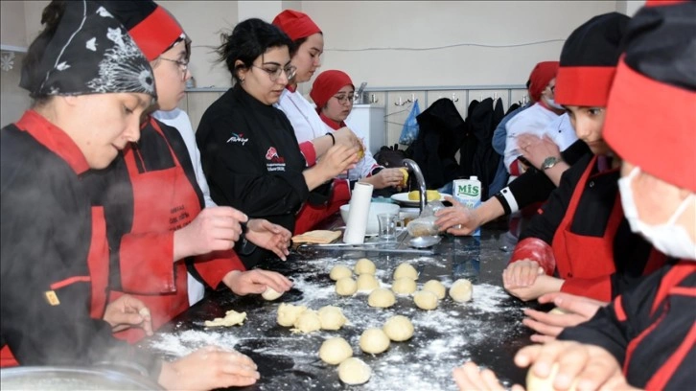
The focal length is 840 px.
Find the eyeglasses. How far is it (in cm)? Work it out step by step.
Position in the image: (278, 71)
Edge pixels: (251, 65), (296, 71)
Apparent size = sqrt((296 - 251)^2 + (71 - 65)^2) = 45 px
Actual size: about 16.1 cm
Distance = focal length * actual size / apparent size = 840 * 16.1 / 45 = 300.5 cm
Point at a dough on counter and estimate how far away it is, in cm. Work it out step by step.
Position in the image: (227, 319)
Edge pixels: (205, 324), (245, 315)
Apparent size = sqrt((245 - 205)^2 + (324 - 315)^2) = 41 px
Actual size: about 10.9 cm
Distance = focal length * actual size / apparent size = 840 * 10.9 / 41 = 223.3 cm
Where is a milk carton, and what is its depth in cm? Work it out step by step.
Position in the image: (468, 195)
Edge pixels: (464, 179), (479, 235)
Apparent size = sqrt((479 - 464)^2 + (235 - 179)^2) = 58 px
Actual size: about 22.4 cm
Distance = focal length * actual size / apparent size = 840 * 22.4 / 58 = 324.4 cm
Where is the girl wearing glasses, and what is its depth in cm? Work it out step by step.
Position in the image: (261, 133)
Edge pixels: (245, 20), (268, 254)
Apparent size = sqrt((268 - 245)^2 + (254 - 20)^2) = 235 px
Actual size: about 82.1 cm
Distance = focal length * actual size / apparent size = 840 * 82.1 / 235 = 293.5 cm
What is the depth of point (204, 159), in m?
2.888
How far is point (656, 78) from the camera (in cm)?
162.1
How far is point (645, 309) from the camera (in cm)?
183.7
